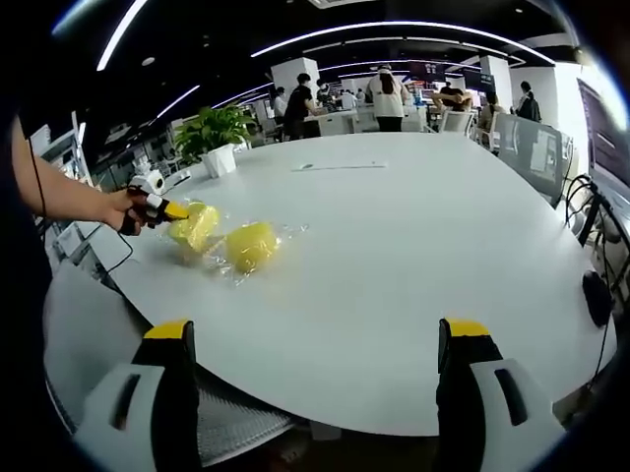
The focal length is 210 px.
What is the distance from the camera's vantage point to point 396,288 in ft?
0.71

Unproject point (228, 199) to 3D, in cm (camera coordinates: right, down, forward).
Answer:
(-25.6, -9.9, 56.6)

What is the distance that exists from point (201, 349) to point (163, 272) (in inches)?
8.82

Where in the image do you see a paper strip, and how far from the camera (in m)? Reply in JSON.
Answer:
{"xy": [335, 165], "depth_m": 0.612}

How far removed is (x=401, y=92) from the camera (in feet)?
6.68

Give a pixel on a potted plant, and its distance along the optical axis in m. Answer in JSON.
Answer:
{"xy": [214, 132], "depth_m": 0.699}

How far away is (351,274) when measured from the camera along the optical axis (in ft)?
0.81

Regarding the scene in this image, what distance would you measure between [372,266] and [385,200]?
7.07 inches

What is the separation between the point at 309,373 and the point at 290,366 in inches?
0.76

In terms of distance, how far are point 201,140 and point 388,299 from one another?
2.863 feet

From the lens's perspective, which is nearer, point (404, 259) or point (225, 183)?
point (404, 259)

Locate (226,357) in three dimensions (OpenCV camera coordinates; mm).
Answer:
(-95, 133, 177)

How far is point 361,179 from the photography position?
0.48 m

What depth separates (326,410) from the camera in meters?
0.12

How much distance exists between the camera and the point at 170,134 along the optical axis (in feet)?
14.53

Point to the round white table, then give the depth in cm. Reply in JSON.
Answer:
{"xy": [393, 256], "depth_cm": 25.8}

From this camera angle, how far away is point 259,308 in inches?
9.02

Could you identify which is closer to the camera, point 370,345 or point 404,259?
point 370,345

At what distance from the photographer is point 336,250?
0.957 feet

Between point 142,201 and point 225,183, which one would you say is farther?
point 225,183
